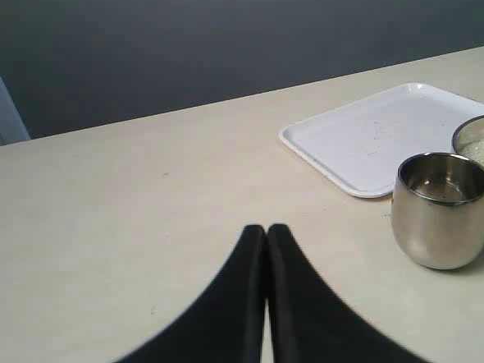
**Question:** How far in the gripper's pointing direction does the cup at (x=443, y=209) lie beyond the fingertips?
**Answer:** ~0.173 m

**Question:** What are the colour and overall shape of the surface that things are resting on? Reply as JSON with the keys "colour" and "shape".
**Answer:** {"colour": "light beige", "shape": "flat"}

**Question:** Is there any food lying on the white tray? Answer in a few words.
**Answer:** No, none is visible.

**Question:** How big is the sideways gap from the hand to the cup at (x=443, y=209), and which way?
**Answer:** 0.137 m right

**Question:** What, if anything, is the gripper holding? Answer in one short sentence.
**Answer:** The gripper isn't holding anything.

